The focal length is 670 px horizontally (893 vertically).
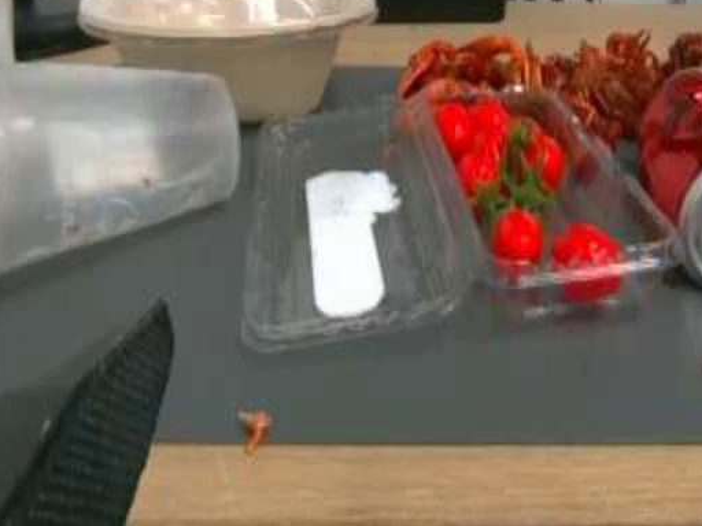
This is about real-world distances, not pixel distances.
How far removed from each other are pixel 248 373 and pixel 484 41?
1.088 ft

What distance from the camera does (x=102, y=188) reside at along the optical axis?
348mm

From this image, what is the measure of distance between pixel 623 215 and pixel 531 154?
0.063m

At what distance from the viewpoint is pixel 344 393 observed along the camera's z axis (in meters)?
0.284

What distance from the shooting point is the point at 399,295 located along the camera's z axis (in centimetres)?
32.8

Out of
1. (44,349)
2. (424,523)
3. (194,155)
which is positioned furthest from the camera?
(194,155)

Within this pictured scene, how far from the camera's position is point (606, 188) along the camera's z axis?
1.210ft

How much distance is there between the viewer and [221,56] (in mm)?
450

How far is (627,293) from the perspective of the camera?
0.316m

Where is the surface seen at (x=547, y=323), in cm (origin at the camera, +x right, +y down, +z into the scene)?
(9.4, 2.2, 31.9)

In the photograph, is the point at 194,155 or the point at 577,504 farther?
the point at 194,155

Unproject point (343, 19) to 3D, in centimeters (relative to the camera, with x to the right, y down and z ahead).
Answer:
(-0.5, -12.6, 46.7)

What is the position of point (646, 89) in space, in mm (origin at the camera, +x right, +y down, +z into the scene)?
(228, -100, 509)

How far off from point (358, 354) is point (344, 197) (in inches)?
4.59

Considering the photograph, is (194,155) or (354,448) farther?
(194,155)

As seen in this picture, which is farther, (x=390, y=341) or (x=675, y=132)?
(x=675, y=132)

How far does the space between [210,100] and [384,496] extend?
0.211 m

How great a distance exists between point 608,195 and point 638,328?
2.87 inches

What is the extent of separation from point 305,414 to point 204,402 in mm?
41

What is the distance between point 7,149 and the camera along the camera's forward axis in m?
0.315

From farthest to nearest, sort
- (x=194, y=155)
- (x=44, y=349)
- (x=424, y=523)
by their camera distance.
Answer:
(x=194, y=155) → (x=44, y=349) → (x=424, y=523)

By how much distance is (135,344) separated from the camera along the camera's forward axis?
106 millimetres

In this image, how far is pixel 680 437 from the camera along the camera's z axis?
26.2 centimetres
